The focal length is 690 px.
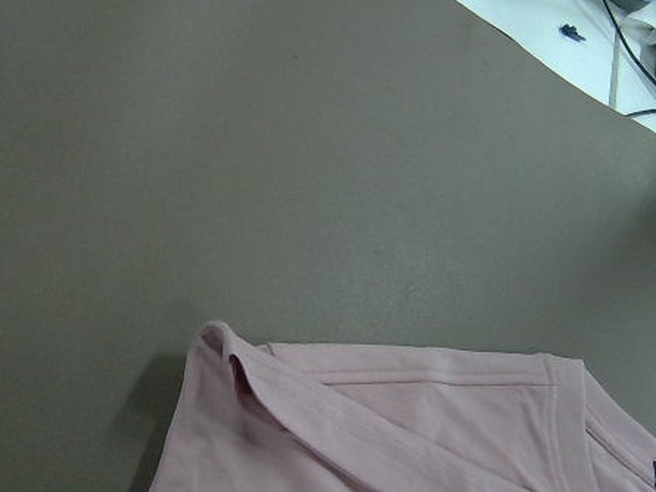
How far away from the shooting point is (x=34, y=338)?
0.206 meters

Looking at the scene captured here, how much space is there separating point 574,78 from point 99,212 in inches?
20.67

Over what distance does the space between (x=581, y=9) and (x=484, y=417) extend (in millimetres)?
550

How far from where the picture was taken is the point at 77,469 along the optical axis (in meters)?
0.195

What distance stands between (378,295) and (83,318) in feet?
0.383

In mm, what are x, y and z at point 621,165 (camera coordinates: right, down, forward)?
(169, -46, 404)

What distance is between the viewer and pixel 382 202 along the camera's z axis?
11.88 inches

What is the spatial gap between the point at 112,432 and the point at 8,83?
0.128 meters

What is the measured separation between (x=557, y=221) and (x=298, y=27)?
16.3 cm

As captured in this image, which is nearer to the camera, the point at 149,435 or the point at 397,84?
the point at 149,435

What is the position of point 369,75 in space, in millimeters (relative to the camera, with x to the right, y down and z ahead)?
(20, -82, 335)

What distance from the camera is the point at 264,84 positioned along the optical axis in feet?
0.981

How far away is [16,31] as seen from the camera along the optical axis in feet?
0.821

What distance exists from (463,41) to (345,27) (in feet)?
0.258

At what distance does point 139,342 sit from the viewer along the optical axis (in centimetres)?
22.1

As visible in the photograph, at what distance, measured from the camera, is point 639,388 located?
330mm

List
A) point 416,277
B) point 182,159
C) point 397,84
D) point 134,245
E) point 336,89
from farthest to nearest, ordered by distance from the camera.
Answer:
1. point 397,84
2. point 336,89
3. point 416,277
4. point 182,159
5. point 134,245

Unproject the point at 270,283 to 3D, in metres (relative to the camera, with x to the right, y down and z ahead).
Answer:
(-0.022, 0.014, 0.256)

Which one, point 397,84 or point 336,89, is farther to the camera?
point 397,84

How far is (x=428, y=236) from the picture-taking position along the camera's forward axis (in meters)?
0.306

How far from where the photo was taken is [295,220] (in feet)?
0.901

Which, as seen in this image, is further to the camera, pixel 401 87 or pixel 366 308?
pixel 401 87

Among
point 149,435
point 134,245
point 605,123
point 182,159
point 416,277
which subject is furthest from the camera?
point 605,123
